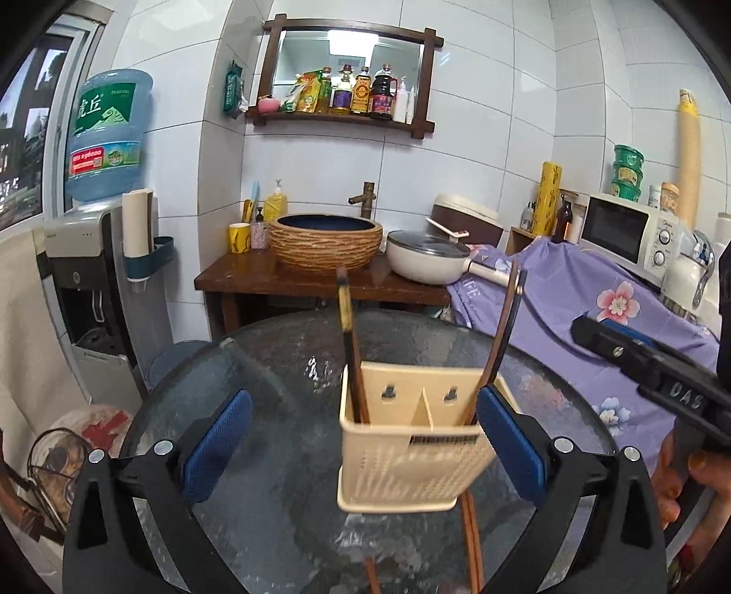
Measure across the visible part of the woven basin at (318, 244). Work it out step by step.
Real size: about 34.6 cm
Edges: (270, 243), (379, 243)
Size in pixels = 379 - 270 = 109 px
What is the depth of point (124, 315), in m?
0.572
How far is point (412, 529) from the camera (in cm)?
22.7
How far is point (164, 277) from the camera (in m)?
0.784
